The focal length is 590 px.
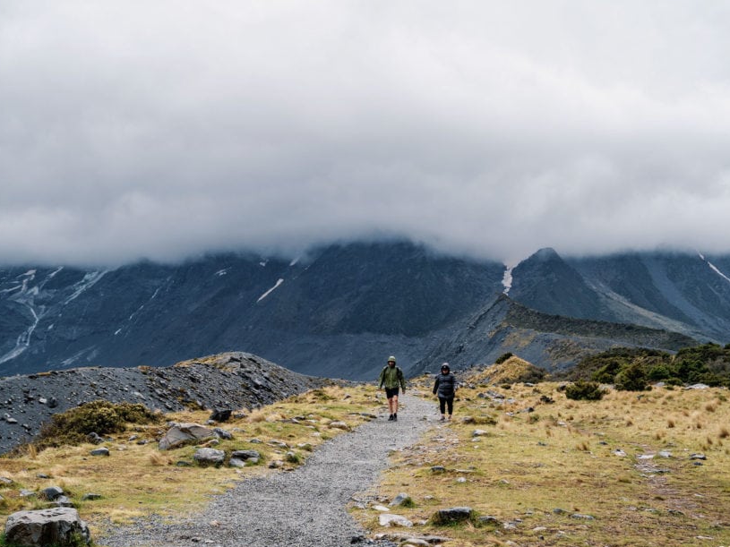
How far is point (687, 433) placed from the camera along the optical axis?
978 inches

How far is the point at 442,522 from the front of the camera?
38.2 ft

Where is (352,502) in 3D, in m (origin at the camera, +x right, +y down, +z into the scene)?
(-0.30, 5.42, 13.98)

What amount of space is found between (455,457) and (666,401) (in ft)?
70.7

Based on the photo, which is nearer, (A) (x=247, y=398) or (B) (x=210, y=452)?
(B) (x=210, y=452)

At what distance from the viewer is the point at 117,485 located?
48.4 feet

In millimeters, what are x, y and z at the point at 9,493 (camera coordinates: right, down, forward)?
(-8122, 5042, 13363)

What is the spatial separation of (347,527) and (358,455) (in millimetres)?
9610

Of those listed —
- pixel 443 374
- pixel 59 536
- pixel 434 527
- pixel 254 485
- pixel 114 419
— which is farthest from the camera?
pixel 443 374

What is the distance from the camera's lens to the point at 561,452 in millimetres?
21483

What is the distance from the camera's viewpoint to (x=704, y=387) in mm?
39558

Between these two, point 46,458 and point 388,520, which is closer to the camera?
point 388,520

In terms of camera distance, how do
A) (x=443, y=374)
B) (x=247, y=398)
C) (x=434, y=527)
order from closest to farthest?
(x=434, y=527) < (x=443, y=374) < (x=247, y=398)

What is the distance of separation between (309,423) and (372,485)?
1129cm

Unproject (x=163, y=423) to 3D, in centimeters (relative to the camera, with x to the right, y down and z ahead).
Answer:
(-941, 700, 2739)

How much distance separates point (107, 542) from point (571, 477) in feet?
40.7

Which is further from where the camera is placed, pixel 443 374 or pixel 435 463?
pixel 443 374

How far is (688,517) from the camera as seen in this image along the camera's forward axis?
12710 mm

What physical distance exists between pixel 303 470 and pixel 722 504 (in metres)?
11.0

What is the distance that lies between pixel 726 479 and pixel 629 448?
6.09m

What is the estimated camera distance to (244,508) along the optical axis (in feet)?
43.4

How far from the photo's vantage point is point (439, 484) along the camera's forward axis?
1583 cm

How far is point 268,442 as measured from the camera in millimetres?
20832
